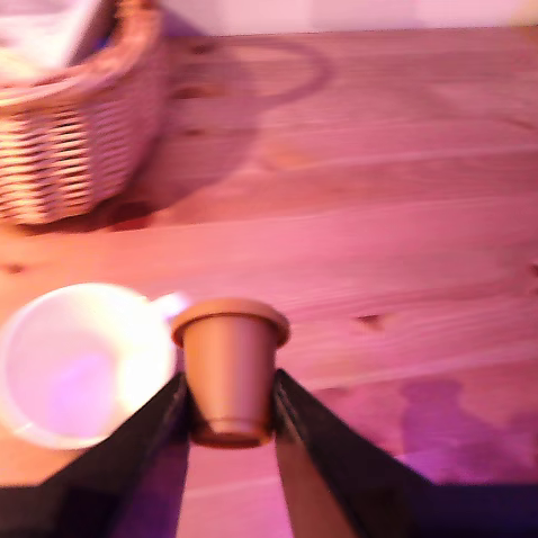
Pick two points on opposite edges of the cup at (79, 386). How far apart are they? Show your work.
Real span ≈ 8.3 cm
Opposite edges: (70, 449), (95, 283)
Apparent span = √((95 − 70)² + (449 − 283)²) = 168 px
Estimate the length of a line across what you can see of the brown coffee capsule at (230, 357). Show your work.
Real span ≈ 3.4 cm
Opposite edges: (230, 298), (230, 448)
Apparent span = 448 − 298 = 150 px
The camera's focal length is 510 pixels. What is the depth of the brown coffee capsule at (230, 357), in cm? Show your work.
Depth = focal length × real span ÷ apparent span = 510 × 3.4 ÷ 150 = 11.6 cm
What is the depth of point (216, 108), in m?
0.467
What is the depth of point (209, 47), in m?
0.517
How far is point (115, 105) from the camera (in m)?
0.314
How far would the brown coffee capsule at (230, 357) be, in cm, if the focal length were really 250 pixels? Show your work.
Depth = focal length × real span ÷ apparent span = 250 × 3.4 ÷ 150 = 5.7 cm
